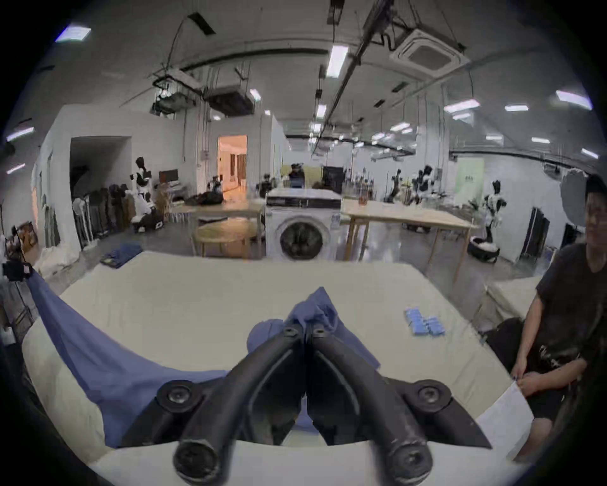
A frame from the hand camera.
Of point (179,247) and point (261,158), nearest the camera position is point (179,247).
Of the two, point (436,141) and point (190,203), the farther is point (436,141).
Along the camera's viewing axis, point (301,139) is 7.03 meters out.
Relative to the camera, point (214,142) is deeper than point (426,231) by 1.75 meters.
